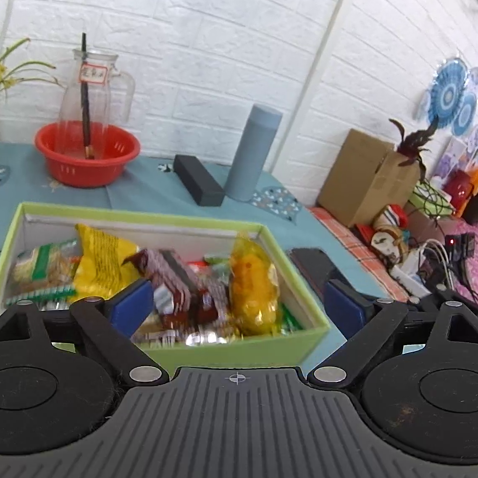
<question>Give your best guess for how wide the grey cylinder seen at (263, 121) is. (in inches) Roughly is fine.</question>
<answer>2 inches.</answer>
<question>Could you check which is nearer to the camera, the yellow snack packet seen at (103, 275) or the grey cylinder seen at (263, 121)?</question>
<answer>The yellow snack packet.</answer>
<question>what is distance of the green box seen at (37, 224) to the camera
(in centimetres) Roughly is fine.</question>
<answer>27 centimetres.</answer>
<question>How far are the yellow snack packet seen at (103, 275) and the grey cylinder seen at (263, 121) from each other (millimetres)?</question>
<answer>398 millimetres.</answer>
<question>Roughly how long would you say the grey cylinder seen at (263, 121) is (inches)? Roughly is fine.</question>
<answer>7 inches.</answer>
